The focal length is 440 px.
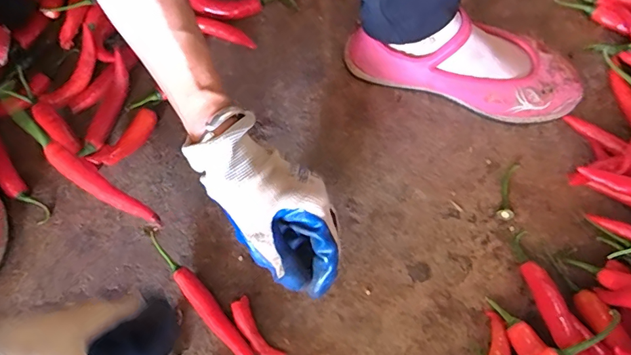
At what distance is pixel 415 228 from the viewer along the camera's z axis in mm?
419

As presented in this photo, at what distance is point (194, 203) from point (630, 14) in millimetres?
481

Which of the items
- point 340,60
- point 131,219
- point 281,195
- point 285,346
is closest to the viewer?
point 281,195

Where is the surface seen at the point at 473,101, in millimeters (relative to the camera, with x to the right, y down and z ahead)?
(155, -74, 436)

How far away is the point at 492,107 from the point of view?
43.2 cm

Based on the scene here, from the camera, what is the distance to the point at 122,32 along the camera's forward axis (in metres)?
0.334

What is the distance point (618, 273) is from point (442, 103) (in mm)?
219

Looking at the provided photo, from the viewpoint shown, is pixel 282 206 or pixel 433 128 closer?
pixel 282 206

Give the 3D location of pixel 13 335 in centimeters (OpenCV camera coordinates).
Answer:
(-17.1, 8.9, 24.1)

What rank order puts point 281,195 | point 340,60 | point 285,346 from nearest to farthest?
point 281,195 < point 285,346 < point 340,60

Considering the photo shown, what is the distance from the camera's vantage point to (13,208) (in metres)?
0.425

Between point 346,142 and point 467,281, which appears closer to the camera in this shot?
point 467,281

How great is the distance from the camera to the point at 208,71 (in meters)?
0.320

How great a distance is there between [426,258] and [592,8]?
0.332 metres

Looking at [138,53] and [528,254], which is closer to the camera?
[138,53]

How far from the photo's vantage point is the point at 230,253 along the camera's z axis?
16.22 inches

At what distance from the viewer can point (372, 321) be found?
0.389m

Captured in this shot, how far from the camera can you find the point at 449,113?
460 millimetres

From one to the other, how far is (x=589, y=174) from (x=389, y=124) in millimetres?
184

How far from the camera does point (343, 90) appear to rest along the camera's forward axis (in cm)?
47.1

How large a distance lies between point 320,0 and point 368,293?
333 millimetres

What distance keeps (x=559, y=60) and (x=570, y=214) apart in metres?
0.149

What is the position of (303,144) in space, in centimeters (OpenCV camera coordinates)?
(-1.3, -3.4, 45.4)
